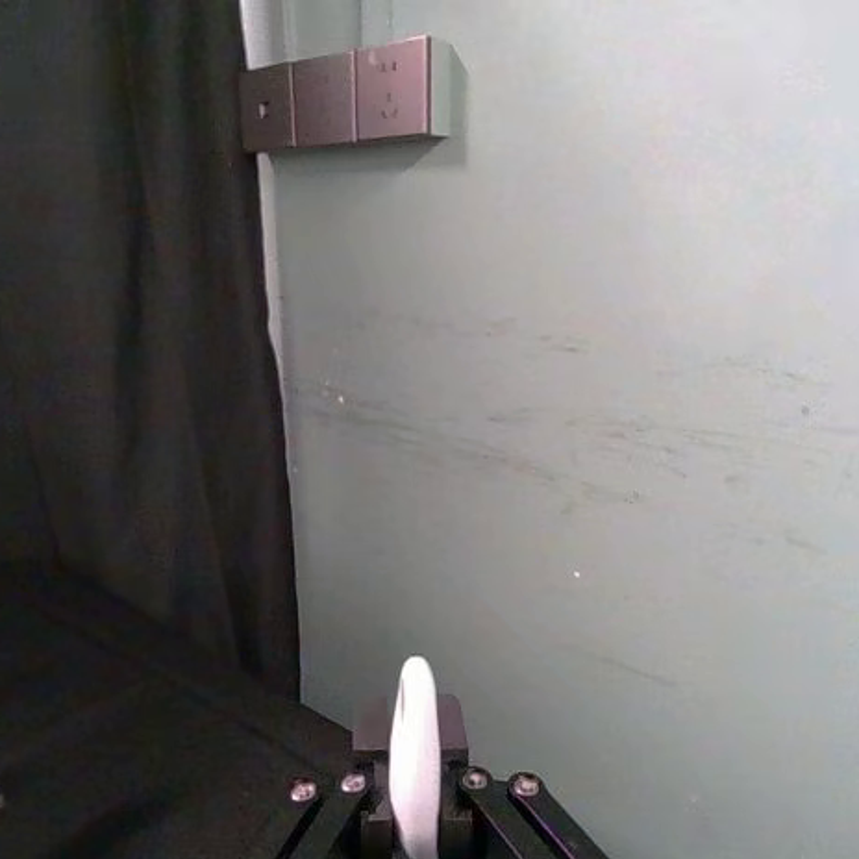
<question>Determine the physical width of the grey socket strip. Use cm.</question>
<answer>8.8</answer>
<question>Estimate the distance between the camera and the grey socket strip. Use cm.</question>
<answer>75.4</answer>
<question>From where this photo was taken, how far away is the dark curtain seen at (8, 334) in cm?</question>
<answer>82.8</answer>
